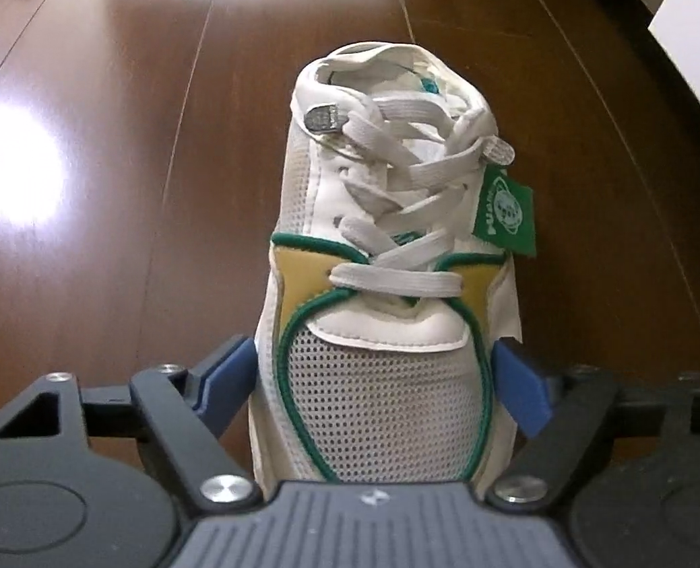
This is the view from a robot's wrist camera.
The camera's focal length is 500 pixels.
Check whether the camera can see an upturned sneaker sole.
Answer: nope
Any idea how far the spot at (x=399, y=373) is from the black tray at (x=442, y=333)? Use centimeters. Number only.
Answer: not found
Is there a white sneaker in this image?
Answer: yep
